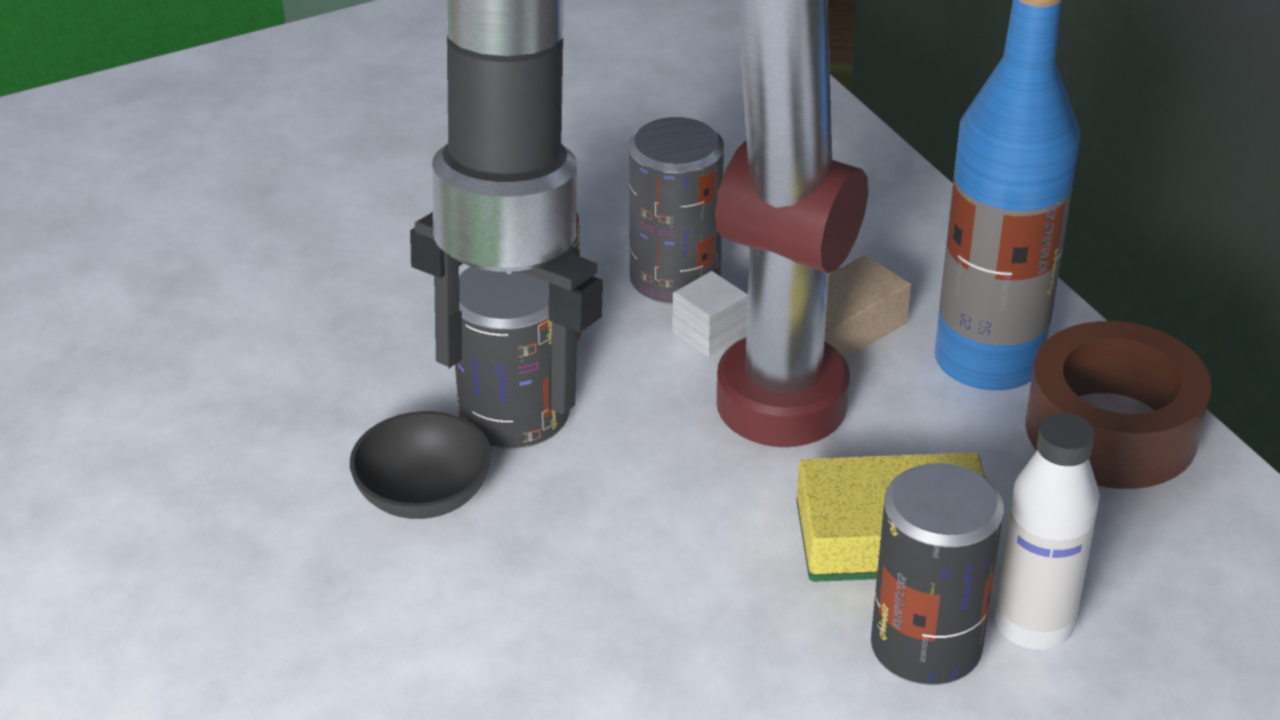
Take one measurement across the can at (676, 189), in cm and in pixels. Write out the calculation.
Actual span ≈ 12.2 cm
Endpoints: (676, 117), (676, 290)
Span in pixels = 290 - 117 = 173 px
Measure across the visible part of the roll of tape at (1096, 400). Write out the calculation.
Actual span ≈ 11.1 cm
Endpoints: (1030, 387), (1203, 422)
Span in pixels = √((1203 - 1030)² + (422 - 387)²) = 177 px
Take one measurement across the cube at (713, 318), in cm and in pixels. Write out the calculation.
Actual span ≈ 5.0 cm
Endpoints: (692, 282), (728, 344)
Span in pixels = √((728 - 692)² + (344 - 282)²) = 72 px
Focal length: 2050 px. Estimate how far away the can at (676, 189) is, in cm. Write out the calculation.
Depth = focal length × actual span / span in pixels = 2050 × 12.2 / 173 = 144.6 cm
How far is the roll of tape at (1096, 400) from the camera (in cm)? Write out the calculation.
Depth = focal length × actual span / span in pixels = 2050 × 11.1 / 177 = 128.6 cm
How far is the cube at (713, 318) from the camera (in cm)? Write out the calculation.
Depth = focal length × actual span / span in pixels = 2050 × 5.0 / 72 = 142.4 cm
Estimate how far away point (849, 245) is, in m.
1.285
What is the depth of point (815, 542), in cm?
123.7
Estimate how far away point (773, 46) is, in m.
1.151
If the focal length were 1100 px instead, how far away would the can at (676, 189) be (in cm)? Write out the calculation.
Depth = focal length × actual span / span in pixels = 1100 × 12.2 / 173 = 77.6 cm
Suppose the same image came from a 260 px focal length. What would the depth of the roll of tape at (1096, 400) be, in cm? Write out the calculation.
Depth = focal length × actual span / span in pixels = 260 × 11.1 / 177 = 16.3 cm
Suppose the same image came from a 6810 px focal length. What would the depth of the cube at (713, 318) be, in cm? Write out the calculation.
Depth = focal length × actual span / span in pixels = 6810 × 5.0 / 72 = 472.9 cm
